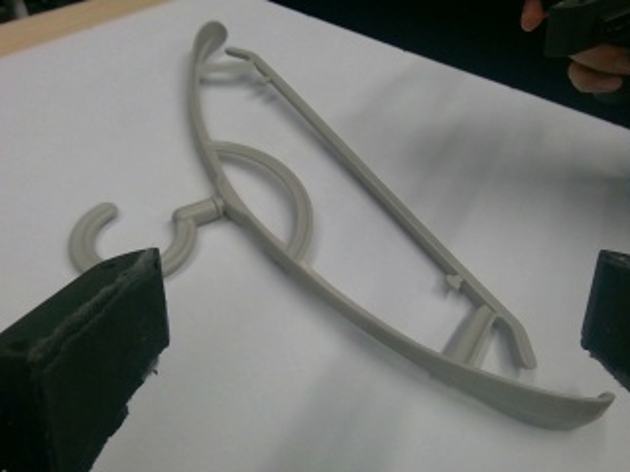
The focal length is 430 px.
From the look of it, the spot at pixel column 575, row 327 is 25 cm from the camera.
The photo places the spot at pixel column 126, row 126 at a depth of 32 cm.
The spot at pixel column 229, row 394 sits 20 cm from the camera.
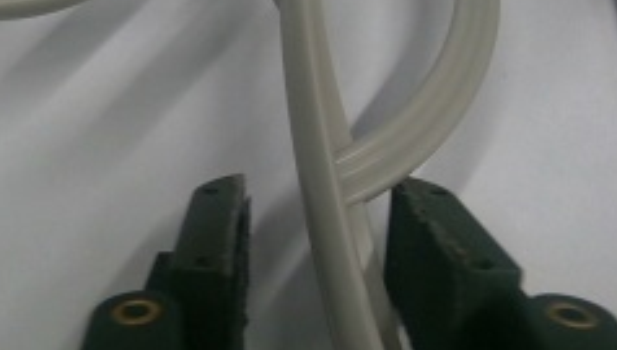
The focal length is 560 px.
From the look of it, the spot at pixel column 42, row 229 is 12 cm from the camera.
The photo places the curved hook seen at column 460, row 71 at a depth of 10 cm.
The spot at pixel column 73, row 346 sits 11 cm from the camera.
